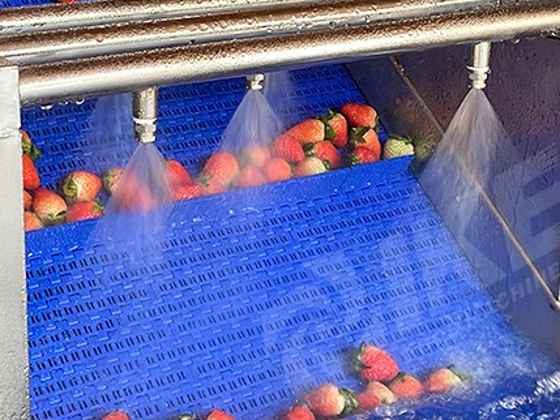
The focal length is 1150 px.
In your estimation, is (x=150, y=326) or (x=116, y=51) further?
(x=150, y=326)

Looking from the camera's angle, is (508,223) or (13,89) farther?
(508,223)

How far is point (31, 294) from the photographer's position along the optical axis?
4.35ft

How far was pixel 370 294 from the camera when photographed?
1498 mm

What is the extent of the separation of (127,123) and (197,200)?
152 mm

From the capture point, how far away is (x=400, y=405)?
1.42 meters

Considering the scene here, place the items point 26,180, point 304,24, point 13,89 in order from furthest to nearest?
point 26,180, point 304,24, point 13,89

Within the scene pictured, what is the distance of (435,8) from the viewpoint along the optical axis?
4.31 ft

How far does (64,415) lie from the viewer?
49.1 inches

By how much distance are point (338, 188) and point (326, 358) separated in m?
0.26

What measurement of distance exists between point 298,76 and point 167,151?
0.86ft

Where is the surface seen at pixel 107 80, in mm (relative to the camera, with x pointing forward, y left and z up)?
(1014, 153, 116)

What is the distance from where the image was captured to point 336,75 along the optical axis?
1.72 metres

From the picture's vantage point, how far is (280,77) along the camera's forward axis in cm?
163

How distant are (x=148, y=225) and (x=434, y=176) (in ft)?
1.43

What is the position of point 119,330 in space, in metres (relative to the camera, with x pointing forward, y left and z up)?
(1.34, 0.19, -0.14)

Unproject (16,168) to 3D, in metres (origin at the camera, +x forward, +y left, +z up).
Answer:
(0.99, 0.23, 0.04)

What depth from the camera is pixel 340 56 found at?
1150 mm

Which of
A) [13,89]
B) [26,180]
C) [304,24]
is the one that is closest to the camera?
[13,89]

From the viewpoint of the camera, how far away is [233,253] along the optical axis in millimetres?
1465

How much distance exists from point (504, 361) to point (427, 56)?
427 mm

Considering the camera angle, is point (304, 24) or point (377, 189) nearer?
point (304, 24)

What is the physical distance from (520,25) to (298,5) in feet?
0.85
